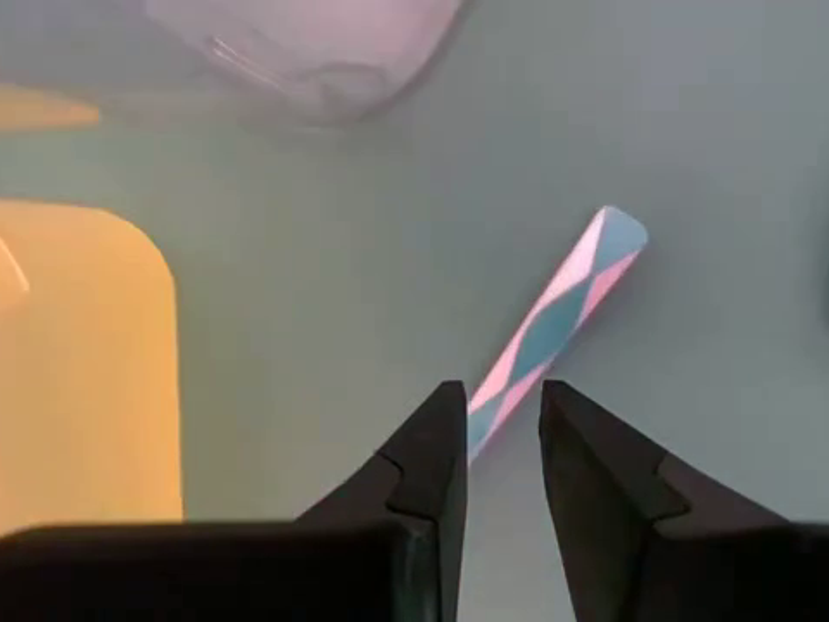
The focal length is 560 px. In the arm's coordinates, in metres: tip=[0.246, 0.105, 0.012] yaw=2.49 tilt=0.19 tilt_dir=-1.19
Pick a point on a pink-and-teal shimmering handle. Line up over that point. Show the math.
Pink-and-teal shimmering handle: at (570, 303)
Going straight down, the gripper lands at: (515, 371)
Error right in the image ≈ 0.011 m
Error up in the image ≈ 0.016 m
Image right, in the arm's axes = (cos(yaw), sin(yaw)) = (cos(2.49), sin(2.49)) = (-0.795, 0.606)
Image up, in the arm's axes = (-sin(yaw), cos(yaw)) = (-0.606, -0.795)
Move = error right × image right + error up × image up = 0.011 × (-0.795, 0.606) + 0.016 × (-0.606, -0.795) = (-0.018, -0.006) m
New position = tip + move = (0.246, 0.105) + (-0.018, -0.006) = (0.228, 0.099) m
Distance to move = √((-0.018)² + (-0.006)²) = 0.019 m
Lined up before moving (within 0.02 m)? 0.019 < 0.02, so yes
